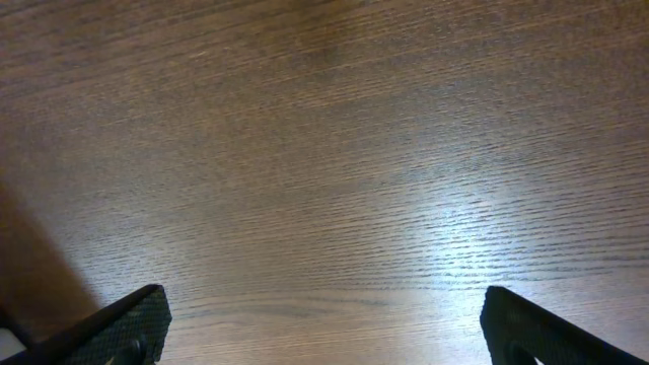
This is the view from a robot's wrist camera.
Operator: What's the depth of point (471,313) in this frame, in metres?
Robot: about 0.211 m
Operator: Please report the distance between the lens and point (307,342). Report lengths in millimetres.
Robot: about 227 mm
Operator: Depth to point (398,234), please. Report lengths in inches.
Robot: about 7.3 in
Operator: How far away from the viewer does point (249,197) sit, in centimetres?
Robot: about 17.6 cm
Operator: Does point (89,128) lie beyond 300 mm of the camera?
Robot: no
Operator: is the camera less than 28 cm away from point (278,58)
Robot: yes
